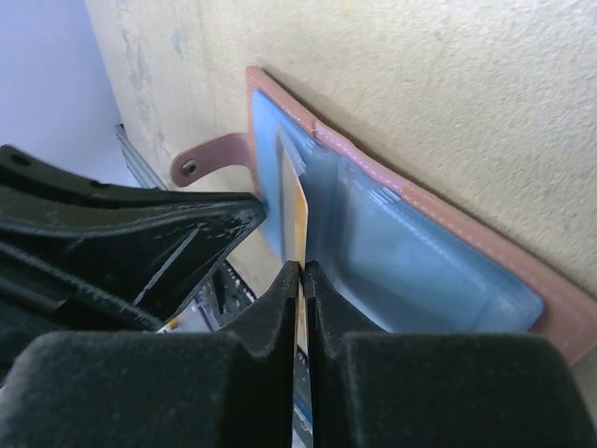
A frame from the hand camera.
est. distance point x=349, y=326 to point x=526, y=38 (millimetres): 71
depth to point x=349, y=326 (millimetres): 82
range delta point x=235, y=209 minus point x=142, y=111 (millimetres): -225
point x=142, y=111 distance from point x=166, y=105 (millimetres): 113
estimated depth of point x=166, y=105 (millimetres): 320
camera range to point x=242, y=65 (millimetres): 181
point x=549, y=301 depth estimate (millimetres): 86
